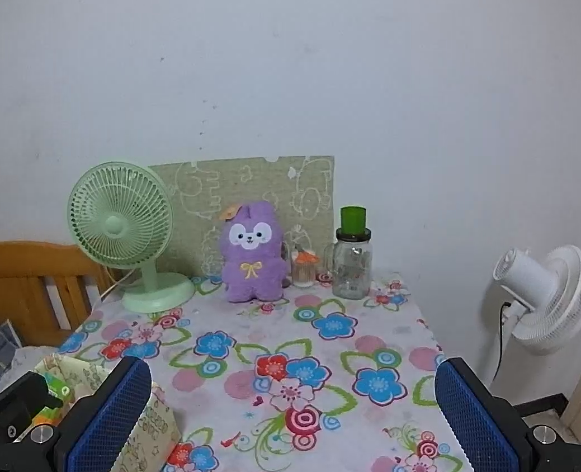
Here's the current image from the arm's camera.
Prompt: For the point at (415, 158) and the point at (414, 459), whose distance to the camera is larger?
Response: point at (415, 158)

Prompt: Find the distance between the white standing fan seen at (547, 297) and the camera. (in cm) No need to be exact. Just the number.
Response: 65

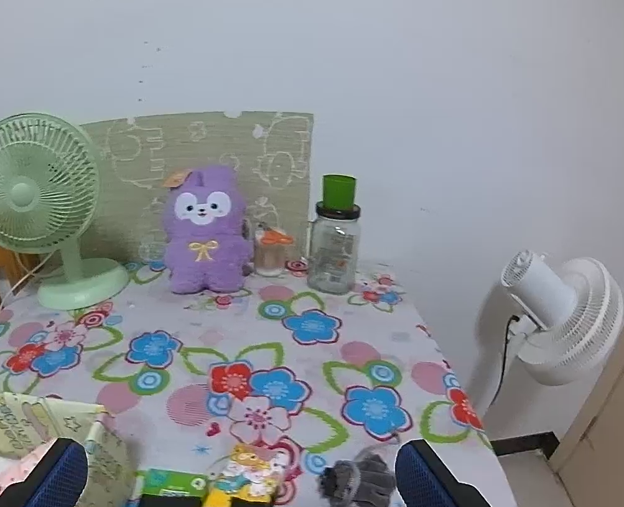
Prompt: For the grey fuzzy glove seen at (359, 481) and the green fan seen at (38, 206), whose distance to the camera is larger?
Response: green fan

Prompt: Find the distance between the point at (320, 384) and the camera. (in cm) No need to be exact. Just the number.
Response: 43

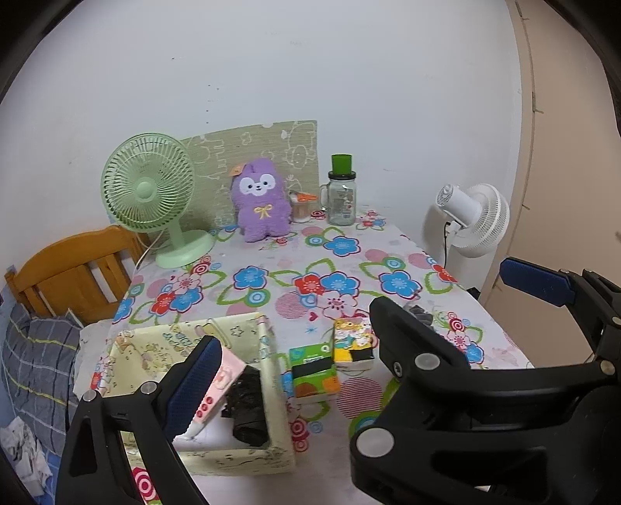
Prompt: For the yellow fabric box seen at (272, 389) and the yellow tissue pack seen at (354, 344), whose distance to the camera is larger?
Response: yellow tissue pack

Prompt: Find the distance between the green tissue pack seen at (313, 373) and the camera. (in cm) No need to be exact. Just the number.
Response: 27

